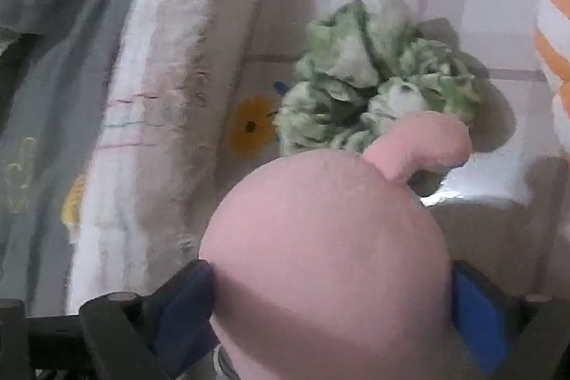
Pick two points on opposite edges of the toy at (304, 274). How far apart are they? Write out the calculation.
Physical span ≈ 6.1 cm
Opposite edges: (215, 278), (452, 270)
Span in pixels = √((452 - 215)² + (278 - 270)²) = 237 px
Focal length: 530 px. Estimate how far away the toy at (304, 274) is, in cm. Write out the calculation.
Depth = focal length · physical span / span in pixels = 530 · 6.1 / 237 = 13.6 cm
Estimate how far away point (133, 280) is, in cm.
25.2
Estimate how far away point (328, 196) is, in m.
0.132
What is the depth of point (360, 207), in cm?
13.1
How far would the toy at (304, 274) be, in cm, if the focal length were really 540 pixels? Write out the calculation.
Depth = focal length · physical span / span in pixels = 540 · 6.1 / 237 = 13.9 cm
